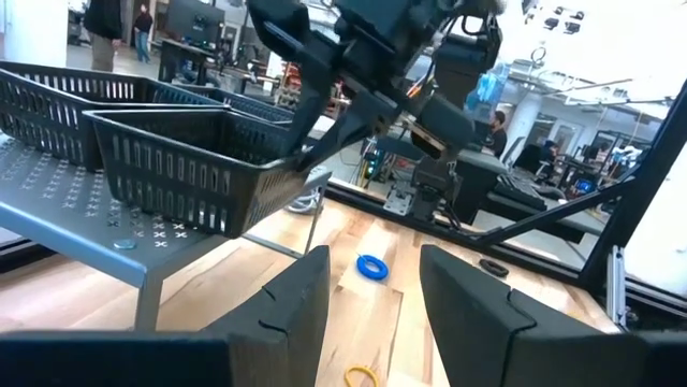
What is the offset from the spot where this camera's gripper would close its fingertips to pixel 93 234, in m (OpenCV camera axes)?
(-0.146, 0.001, 0.076)

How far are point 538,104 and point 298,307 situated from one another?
4162mm

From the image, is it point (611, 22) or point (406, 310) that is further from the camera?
point (611, 22)

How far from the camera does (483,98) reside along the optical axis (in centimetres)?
117.5

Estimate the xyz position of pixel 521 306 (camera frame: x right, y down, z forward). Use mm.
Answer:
(34, 21, 67)

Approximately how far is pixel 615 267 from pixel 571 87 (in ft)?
11.736

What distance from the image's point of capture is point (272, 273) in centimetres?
44.5

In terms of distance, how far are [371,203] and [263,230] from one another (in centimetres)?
30.6

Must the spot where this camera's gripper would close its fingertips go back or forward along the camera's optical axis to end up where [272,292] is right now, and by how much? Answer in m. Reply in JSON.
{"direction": "back", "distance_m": 0.037}

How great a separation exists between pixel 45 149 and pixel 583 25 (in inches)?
170.09

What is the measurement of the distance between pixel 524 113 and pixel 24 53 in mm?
5323

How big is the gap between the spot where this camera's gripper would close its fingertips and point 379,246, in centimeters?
51.2

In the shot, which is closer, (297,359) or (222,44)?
(297,359)

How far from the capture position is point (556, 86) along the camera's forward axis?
352.4cm

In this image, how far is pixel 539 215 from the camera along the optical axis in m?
0.728

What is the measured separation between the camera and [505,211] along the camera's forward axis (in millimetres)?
1069

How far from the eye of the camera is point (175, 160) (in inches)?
8.15

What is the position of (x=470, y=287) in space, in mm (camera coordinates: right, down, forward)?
(27, 20, 76)

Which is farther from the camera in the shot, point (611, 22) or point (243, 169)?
point (611, 22)

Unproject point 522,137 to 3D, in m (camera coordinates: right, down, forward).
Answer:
(1.879, -0.644, 3.695)

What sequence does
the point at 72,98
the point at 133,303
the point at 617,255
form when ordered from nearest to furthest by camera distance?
the point at 72,98, the point at 133,303, the point at 617,255

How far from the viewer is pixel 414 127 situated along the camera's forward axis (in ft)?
0.884

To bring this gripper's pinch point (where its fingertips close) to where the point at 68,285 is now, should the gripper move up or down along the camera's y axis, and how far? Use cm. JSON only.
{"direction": "down", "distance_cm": 6.4}

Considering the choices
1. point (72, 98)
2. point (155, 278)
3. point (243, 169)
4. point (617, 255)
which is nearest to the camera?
point (155, 278)

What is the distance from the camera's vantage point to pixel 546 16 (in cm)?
339.8

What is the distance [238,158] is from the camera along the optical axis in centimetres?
40.8

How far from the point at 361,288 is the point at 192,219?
0.976 feet
